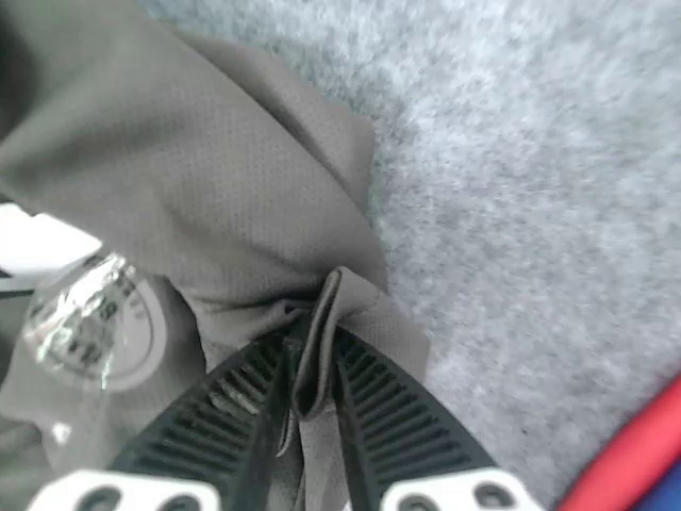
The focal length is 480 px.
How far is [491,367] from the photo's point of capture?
16.1cm

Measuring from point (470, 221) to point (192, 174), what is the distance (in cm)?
8.1

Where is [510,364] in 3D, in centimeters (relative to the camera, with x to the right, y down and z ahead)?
(5.3, 3.6, 16.1)

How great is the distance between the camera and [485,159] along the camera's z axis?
13.8 cm

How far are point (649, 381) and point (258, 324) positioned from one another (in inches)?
5.28

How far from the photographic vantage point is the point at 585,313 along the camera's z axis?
0.155m

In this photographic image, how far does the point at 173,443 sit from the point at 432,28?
11.4 centimetres

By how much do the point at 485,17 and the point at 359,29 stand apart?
0.109ft

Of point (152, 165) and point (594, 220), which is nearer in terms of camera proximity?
point (152, 165)

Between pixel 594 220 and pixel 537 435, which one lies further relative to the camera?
pixel 537 435

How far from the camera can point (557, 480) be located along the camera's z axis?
0.584 ft

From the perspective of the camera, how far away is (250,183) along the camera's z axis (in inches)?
4.24

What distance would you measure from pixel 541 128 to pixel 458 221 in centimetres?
3.4

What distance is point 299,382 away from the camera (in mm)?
120

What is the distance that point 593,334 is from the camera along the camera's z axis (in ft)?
0.517

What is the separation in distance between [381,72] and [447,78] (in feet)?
0.059

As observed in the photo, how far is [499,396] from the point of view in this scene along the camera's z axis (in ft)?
0.540

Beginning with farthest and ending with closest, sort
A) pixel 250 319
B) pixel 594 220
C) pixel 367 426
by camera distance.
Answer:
pixel 594 220, pixel 250 319, pixel 367 426

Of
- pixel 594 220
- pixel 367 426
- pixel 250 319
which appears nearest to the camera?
pixel 367 426

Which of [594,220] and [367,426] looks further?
[594,220]

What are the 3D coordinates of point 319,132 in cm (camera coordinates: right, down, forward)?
(-0.7, -2.9, 11.1)

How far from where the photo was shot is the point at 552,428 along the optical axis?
0.556 ft

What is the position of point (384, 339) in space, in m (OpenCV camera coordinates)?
(0.009, 0.023, 0.132)
